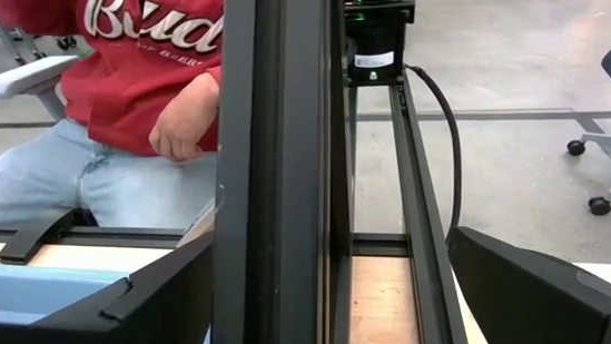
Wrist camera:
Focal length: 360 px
Can you see whether the red shirt seen at x=154, y=50 or point x=486, y=323 is farther from the camera? Tell me briefly.
Looks like the red shirt seen at x=154, y=50.
What distance separates point x=457, y=338 from the camera? Measure in centimeters. Tell me briefly.
Close to 16.4 centimeters.
Tell me the distance from the viewpoint to point x=149, y=330. Measure in centimeters. Tell me briefly.
The depth is 6.5 centimeters.
Does point x=587, y=13 fall at a range of less than 690 centimeters from the camera? Yes or no?
Yes.
Need depth of point x=594, y=47 from the camera. Measure in centimeters. Tell me briefly.
Roughly 241.1 centimeters from the viewpoint.
Tell me the distance from the camera to point x=471, y=259. Measure in centimeters. Tell me briefly.
Close to 9.6 centimeters.
